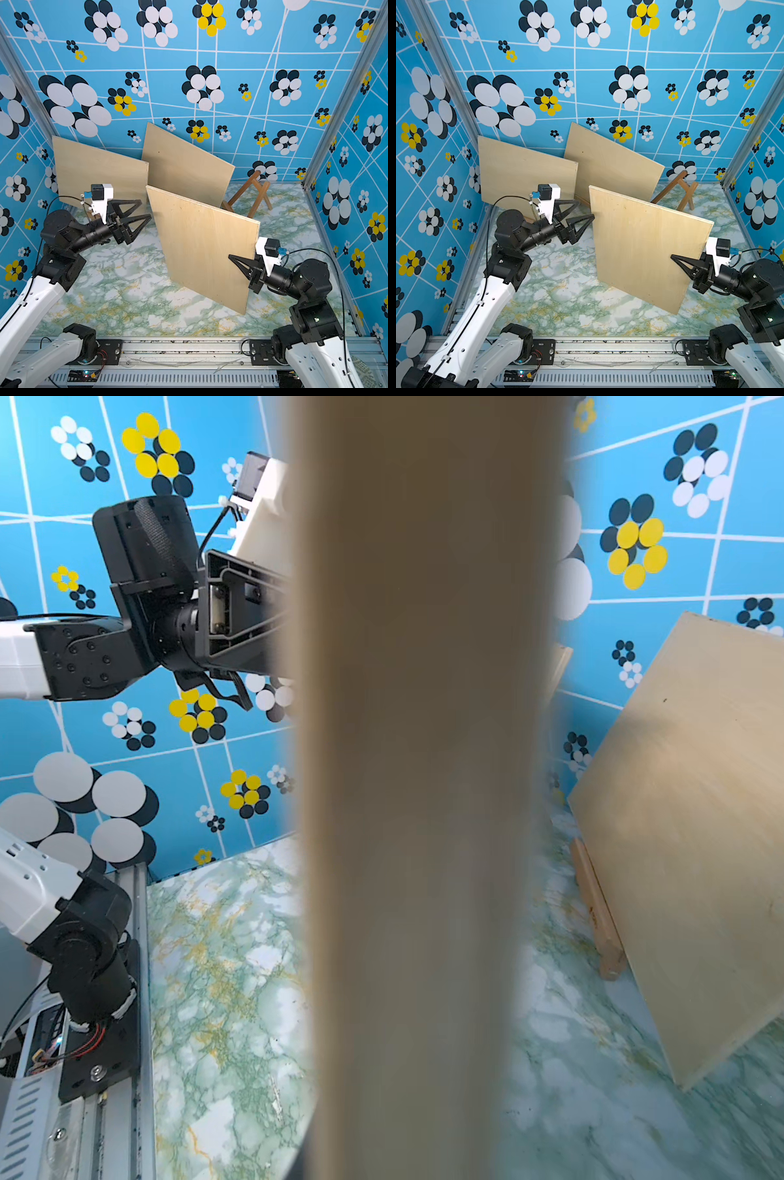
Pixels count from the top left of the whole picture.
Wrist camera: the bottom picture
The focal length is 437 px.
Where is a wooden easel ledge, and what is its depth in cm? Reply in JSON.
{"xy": [595, 898], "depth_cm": 51.7}
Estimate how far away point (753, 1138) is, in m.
0.341
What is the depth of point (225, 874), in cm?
71.3
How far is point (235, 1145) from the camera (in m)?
0.365
